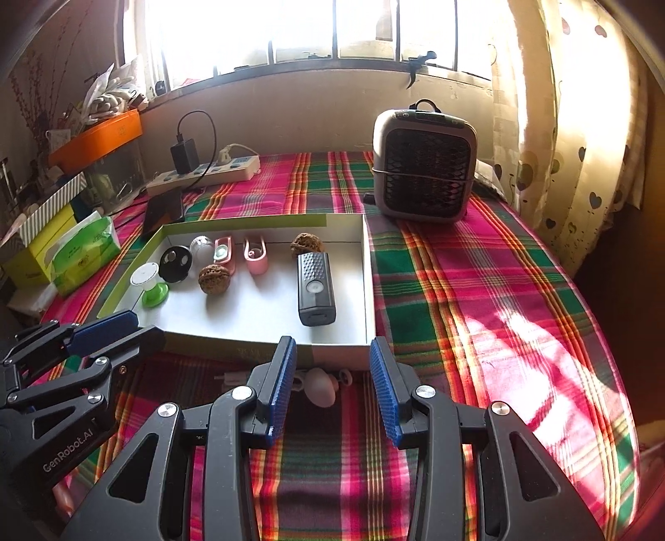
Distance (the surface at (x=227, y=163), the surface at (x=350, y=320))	0.408 m.
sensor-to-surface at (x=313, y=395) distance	0.141 m.
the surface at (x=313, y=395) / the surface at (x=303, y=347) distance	0.030 m.
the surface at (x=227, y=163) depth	0.431 m.
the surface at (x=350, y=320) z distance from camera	0.198 m.
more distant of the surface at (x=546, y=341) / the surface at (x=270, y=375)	The surface at (x=546, y=341).
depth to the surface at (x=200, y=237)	0.245 m.
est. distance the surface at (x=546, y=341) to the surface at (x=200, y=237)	0.358 m.
